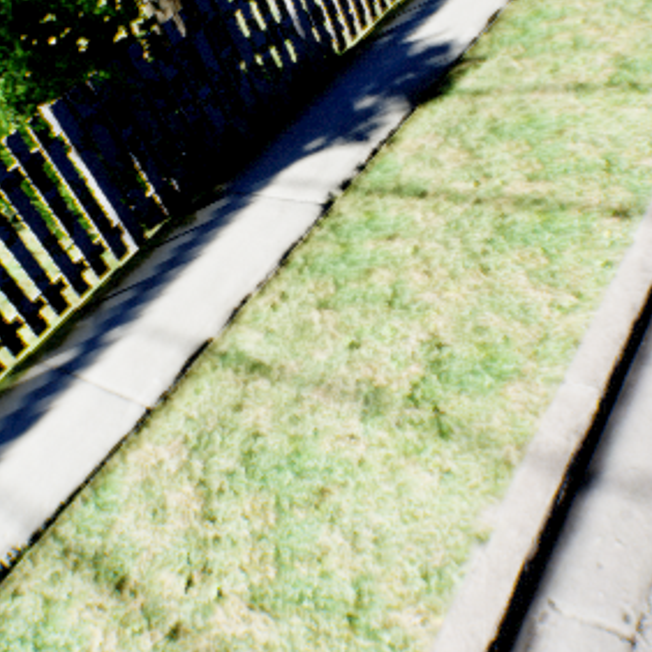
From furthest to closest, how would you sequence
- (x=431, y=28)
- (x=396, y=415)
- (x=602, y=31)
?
(x=431, y=28)
(x=602, y=31)
(x=396, y=415)

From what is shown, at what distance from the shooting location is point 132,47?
200 inches

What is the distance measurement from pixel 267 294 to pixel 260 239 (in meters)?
0.62

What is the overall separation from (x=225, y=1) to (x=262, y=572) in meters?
4.39

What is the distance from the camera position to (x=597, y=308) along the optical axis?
3.42m

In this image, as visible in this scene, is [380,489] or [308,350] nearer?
[380,489]

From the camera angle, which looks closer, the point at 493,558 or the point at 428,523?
the point at 493,558

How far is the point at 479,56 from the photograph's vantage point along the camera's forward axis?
5.60 metres

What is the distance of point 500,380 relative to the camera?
3350mm

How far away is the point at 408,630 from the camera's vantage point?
277cm

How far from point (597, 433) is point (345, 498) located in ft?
3.44

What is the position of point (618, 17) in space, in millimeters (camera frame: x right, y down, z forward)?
(2173, -2294, 5238)

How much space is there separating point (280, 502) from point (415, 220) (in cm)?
187

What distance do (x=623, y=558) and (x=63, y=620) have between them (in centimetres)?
223

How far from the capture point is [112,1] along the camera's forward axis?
4918 millimetres

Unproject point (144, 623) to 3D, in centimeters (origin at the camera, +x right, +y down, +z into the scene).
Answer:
(-73, 114, 318)

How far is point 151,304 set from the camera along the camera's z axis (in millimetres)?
4807

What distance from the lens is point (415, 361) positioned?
3607 mm

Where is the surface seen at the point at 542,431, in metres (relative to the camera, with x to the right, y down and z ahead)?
(0.85, 0.39, 3.10)

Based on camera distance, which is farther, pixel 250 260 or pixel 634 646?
pixel 250 260

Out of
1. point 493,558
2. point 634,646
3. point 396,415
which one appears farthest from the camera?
point 396,415

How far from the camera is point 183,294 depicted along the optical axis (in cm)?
474

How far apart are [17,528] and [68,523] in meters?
0.32
